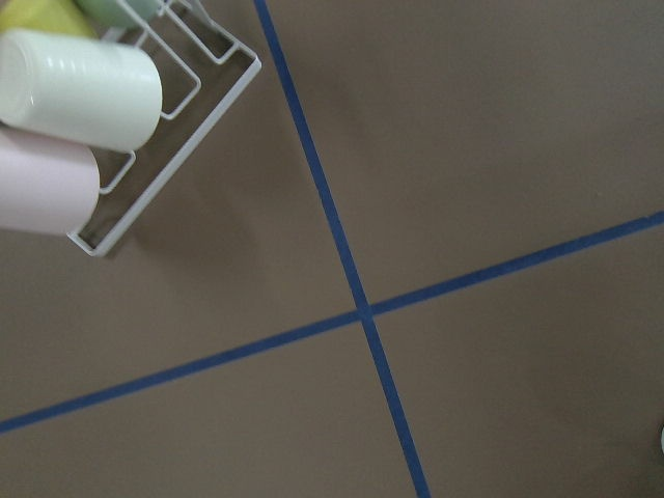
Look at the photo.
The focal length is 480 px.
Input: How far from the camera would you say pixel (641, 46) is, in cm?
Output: 38.9
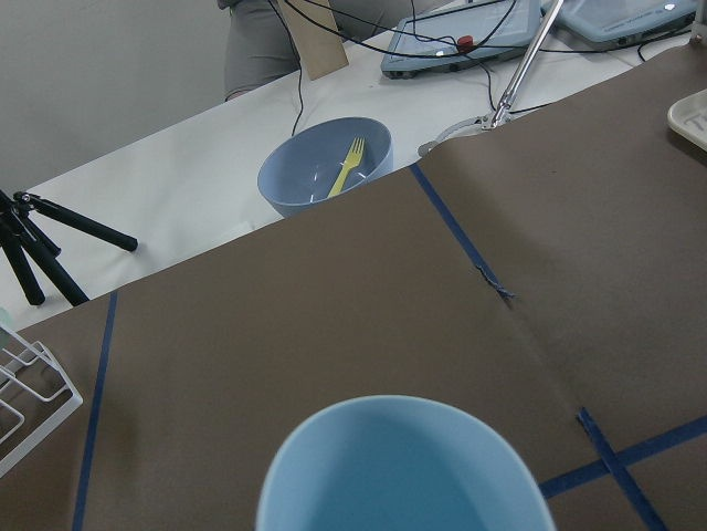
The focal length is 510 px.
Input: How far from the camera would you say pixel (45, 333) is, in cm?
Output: 61.5
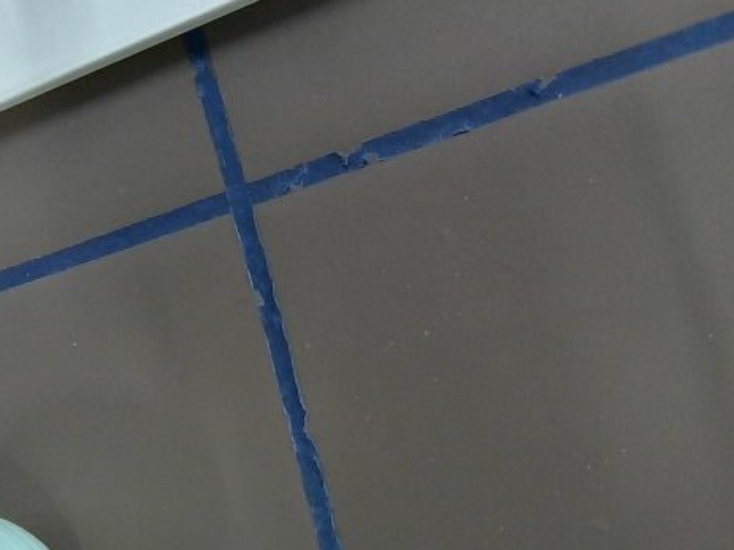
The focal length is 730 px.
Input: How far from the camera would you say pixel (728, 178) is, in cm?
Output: 27.3
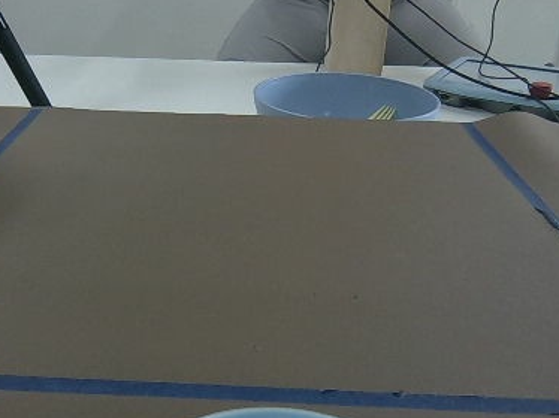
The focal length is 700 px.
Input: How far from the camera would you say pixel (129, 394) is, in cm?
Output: 28.8
